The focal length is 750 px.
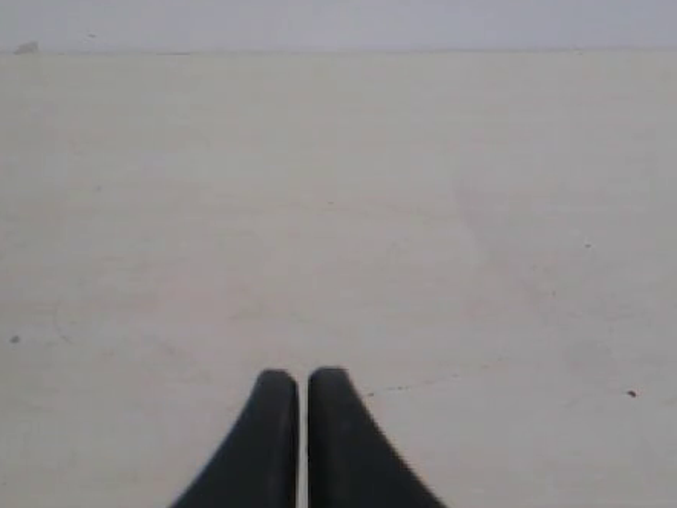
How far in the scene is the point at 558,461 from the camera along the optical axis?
319 mm

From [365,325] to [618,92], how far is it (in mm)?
343

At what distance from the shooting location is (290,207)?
0.459 meters

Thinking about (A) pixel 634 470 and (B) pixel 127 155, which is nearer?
(A) pixel 634 470

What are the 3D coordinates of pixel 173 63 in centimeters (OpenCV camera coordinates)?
(-13.9, -16.1, 62.8)

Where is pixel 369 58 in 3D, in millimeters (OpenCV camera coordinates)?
(27, -168, 644)

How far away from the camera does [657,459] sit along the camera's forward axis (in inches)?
12.67

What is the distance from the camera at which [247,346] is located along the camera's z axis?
364mm

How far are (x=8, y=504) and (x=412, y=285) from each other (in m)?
0.215

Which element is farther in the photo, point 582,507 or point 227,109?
point 227,109

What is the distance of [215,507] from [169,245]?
0.360 meters

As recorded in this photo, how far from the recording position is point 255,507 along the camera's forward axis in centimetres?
7.7

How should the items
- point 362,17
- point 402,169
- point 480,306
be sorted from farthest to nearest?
1. point 362,17
2. point 402,169
3. point 480,306

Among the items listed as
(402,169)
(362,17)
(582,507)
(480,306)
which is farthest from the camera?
(362,17)

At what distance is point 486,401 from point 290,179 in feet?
0.675

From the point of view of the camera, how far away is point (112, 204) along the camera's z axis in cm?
45.8

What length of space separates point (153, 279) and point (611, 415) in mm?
234

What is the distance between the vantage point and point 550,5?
24.99 inches

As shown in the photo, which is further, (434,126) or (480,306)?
(434,126)

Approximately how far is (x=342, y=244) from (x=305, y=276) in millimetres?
36

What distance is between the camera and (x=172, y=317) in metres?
0.379

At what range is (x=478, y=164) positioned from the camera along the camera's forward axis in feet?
1.660

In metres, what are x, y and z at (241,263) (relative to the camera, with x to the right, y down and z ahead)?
(-0.054, 0.005, 0.415)
